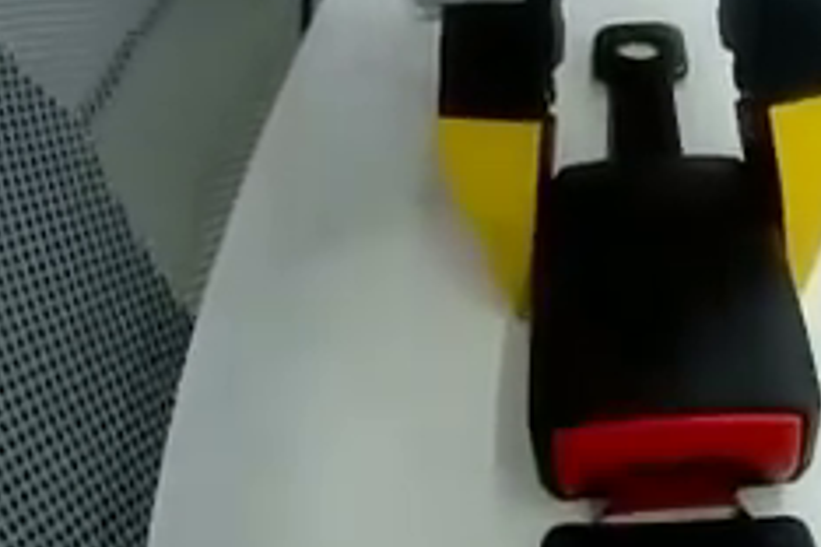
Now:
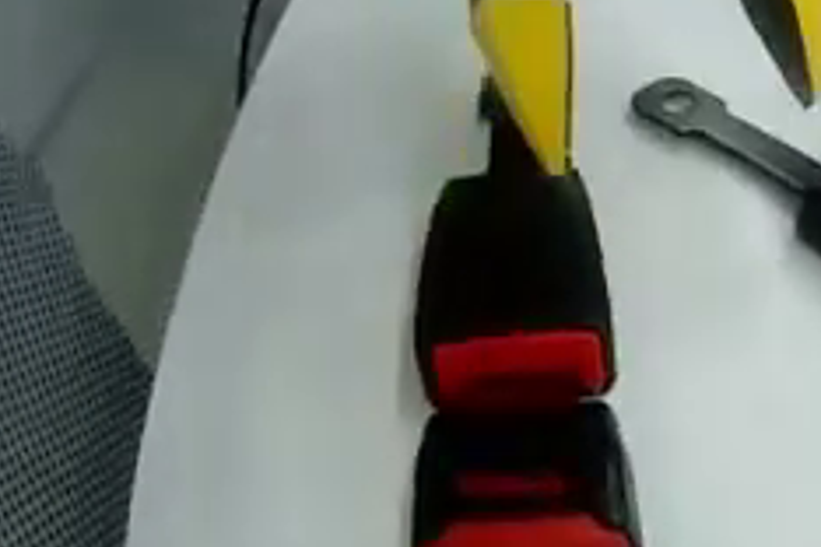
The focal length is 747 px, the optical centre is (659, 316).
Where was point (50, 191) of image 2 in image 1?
[96, 146]
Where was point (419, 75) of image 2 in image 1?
hidden
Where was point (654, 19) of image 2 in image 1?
out of view
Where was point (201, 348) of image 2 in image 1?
[256, 362]
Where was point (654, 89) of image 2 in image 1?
out of view
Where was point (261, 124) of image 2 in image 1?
[340, 76]
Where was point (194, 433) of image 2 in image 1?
[245, 476]
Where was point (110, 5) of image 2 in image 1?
out of view
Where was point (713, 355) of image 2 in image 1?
out of view
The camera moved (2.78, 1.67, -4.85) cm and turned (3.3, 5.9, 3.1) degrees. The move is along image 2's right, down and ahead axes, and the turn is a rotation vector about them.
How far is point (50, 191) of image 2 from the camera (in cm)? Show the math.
Match in image 1: (96, 146)
Lens distortion: too large to triangulate
Estimated depth: about 29.9 cm
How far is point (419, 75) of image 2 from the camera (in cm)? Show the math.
Match in image 1: hidden, so can't triangulate
Estimated depth: about 30.1 cm
